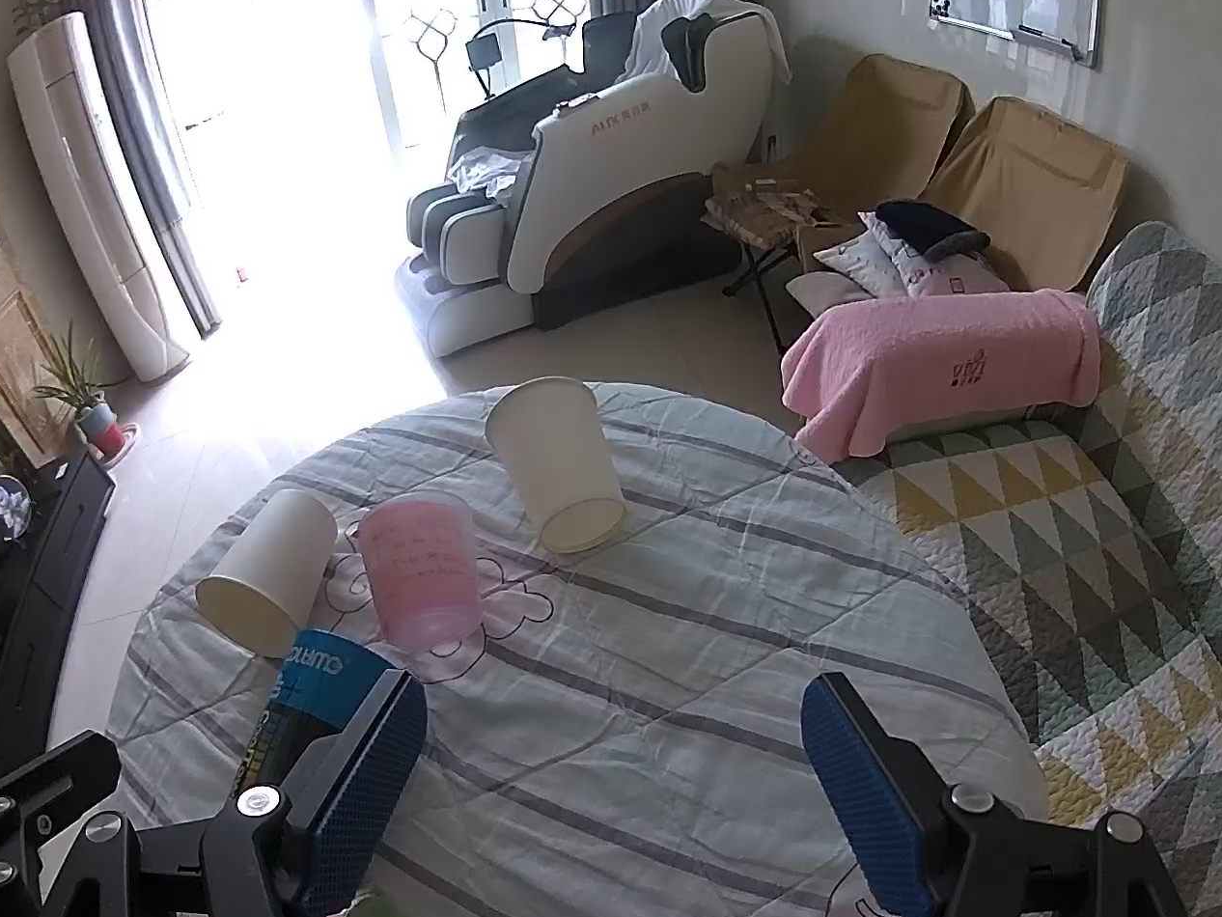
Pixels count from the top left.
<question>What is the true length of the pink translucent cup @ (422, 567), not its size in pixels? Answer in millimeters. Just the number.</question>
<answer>85</answer>
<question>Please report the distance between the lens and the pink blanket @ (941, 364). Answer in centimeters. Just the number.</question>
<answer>75.7</answer>
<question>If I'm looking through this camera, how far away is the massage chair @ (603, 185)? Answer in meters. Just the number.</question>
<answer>1.471</answer>
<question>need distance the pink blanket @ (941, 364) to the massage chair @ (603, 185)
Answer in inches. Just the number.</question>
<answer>44.5</answer>
